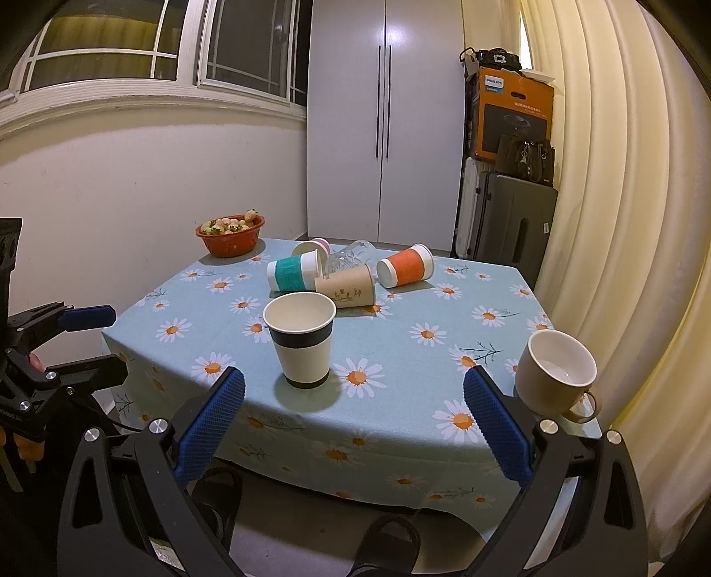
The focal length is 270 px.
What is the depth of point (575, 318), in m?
0.85
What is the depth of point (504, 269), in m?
0.60
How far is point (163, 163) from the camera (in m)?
0.65
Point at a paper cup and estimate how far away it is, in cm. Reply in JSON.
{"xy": [300, 319], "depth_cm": 29.1}
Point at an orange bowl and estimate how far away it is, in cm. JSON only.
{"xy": [238, 243], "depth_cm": 60.2}
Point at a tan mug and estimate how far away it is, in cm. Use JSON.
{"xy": [556, 363], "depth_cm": 28.0}
